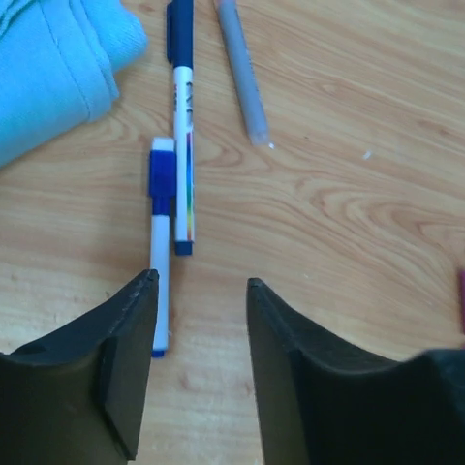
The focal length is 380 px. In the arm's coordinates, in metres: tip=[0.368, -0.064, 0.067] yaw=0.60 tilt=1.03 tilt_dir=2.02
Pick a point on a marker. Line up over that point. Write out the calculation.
Marker: pixel (163, 186)
Going straight down, the gripper lands at: (177, 284)
Error right in the image: about -0.011 m
Error up in the image: about 0.048 m
Image right, in the arm's axes = (cos(yaw), sin(yaw)) = (cos(0.60), sin(0.60)) = (0.825, 0.565)
Image up, in the arm's axes = (-sin(yaw), cos(yaw)) = (-0.565, 0.825)
Move = error right * image right + error up * image up = -0.011 * (0.825, 0.565) + 0.048 * (-0.565, 0.825) = (-0.036, 0.033) m
Target = tip + move = (0.368, -0.064) + (-0.036, 0.033) = (0.332, -0.031) m
Distance to move = sqrt((-0.036)^2 + 0.033^2) = 0.049 m
Already lined up (within 0.02 m)? 0.049 >= 0.02, so no
